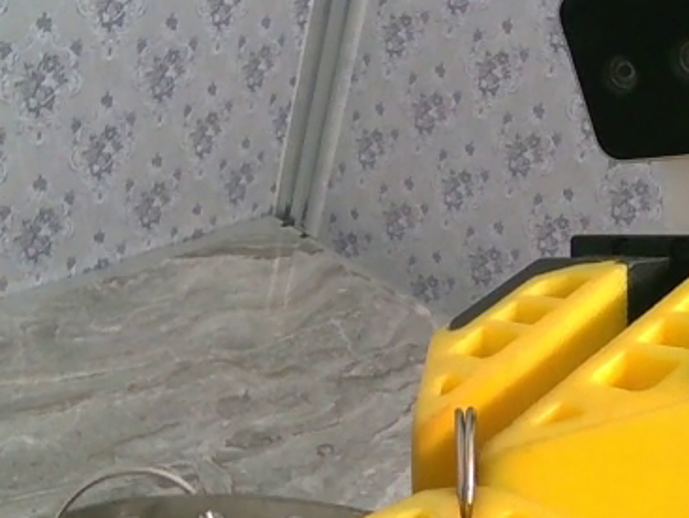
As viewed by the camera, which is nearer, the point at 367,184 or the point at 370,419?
the point at 370,419

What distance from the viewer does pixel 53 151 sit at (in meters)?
0.629

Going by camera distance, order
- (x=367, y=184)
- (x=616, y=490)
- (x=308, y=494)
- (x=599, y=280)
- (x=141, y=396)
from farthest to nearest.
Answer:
(x=367, y=184) → (x=141, y=396) → (x=308, y=494) → (x=599, y=280) → (x=616, y=490)

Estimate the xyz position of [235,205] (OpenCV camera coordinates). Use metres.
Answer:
(-0.118, -0.059, 0.841)

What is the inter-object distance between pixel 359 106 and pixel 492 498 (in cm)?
77.1

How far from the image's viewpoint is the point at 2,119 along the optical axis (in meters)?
0.584

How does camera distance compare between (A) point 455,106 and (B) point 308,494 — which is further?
(A) point 455,106

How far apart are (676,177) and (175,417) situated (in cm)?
44.2

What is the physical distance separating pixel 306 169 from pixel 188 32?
9.28 inches

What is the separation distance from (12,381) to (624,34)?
50.4 cm

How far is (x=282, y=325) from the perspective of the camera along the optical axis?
666 mm

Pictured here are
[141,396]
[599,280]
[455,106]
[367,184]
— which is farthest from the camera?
[367,184]

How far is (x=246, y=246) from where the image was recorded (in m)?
0.778

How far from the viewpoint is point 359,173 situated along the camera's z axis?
33.57 inches

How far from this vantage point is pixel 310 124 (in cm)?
84.9

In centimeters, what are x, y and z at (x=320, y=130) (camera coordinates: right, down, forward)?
(-2.6, -14.6, 85.1)

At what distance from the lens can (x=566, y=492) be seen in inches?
3.89

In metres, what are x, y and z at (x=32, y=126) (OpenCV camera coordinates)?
(-0.238, -0.102, 0.605)

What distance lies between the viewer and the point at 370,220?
861 mm

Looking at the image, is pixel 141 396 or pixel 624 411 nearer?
pixel 624 411

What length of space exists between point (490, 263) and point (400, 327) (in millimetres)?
143

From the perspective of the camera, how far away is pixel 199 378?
58.3 centimetres

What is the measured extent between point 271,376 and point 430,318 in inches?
7.56
